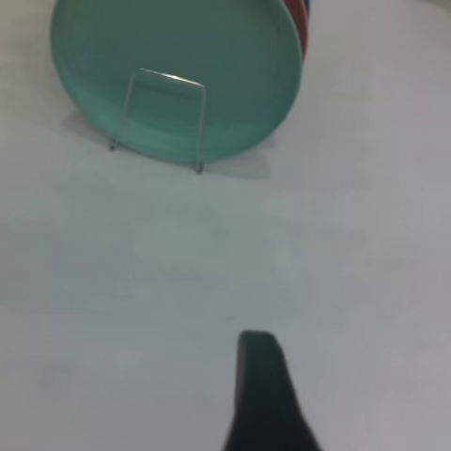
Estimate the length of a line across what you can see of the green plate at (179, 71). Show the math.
Actual size ≈ 20.9 cm
Edges: (63, 86), (299, 86)
Size in the image = 299 − 63 = 236 px
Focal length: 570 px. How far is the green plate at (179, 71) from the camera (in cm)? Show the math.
Distance = focal length × actual size ÷ size in the image = 570 × 20.9 ÷ 236 = 50.5 cm
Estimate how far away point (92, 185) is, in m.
0.518
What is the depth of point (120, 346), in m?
0.440
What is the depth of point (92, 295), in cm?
46.0
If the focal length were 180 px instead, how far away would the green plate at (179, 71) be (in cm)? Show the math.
Distance = focal length × actual size ÷ size in the image = 180 × 20.9 ÷ 236 = 15.9 cm
